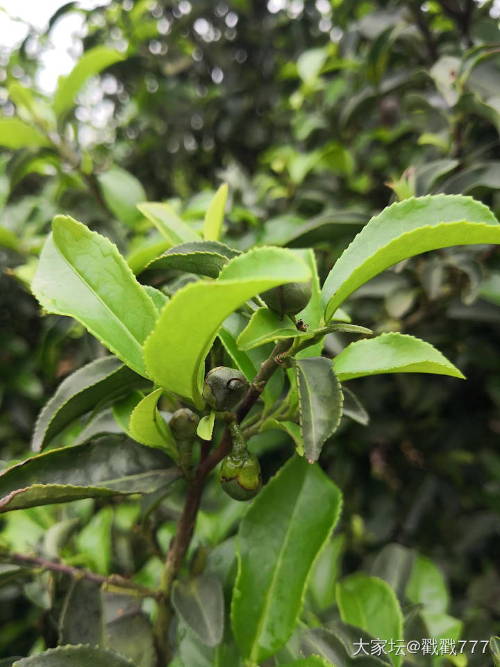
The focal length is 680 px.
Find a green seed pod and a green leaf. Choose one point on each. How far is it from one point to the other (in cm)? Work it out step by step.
Green seed pod: at (240, 469), depth ≈ 15.6 cm
Green leaf: at (279, 556), depth ≈ 18.6 cm
Difference across the image ≈ 3.2 cm
Depth difference = 18.6 - 15.6 = 3.0 cm
Total distance = sqrt(difference across the image^2 + depth difference^2) = sqrt(3.2^2 + 3.0^2) = 4.4 cm
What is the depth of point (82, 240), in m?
0.162
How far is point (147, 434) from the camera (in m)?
0.164
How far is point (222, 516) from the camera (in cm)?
25.7
